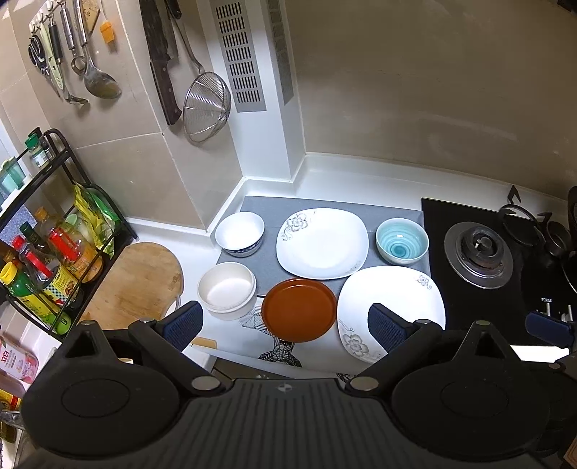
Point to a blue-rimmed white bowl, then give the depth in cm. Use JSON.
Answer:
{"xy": [240, 233], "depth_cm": 64.0}

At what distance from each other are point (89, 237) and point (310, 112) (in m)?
0.715

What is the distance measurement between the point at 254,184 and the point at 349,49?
1.513 ft

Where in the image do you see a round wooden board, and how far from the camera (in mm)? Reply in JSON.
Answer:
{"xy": [133, 281], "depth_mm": 618}

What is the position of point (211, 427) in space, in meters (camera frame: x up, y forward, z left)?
(-0.038, 0.046, 0.016)

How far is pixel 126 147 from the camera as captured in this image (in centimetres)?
48.8

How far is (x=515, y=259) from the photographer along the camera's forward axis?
20.16 inches

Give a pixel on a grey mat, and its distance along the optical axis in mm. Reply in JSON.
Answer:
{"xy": [267, 206], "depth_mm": 733}

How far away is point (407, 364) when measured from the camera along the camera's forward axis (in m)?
0.069

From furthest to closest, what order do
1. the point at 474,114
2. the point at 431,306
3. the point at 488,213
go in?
the point at 488,213
the point at 474,114
the point at 431,306

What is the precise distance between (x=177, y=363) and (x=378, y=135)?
764 mm

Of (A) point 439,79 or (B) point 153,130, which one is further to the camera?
(A) point 439,79

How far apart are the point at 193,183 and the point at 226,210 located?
0.146m

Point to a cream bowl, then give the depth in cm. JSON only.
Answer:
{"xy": [226, 295], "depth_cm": 56.6}

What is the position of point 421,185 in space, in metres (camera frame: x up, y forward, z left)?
(0.171, 0.731, -0.402)

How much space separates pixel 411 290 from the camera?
0.506 metres

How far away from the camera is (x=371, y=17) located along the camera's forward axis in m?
0.443

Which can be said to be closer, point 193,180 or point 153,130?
point 153,130

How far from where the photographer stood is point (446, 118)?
1.886 ft

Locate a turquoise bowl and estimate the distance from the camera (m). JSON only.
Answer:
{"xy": [401, 242], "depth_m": 0.596}

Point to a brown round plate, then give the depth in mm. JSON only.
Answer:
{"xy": [298, 309], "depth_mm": 527}

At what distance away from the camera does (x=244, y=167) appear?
743mm

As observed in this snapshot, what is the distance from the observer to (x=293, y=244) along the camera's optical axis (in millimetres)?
627
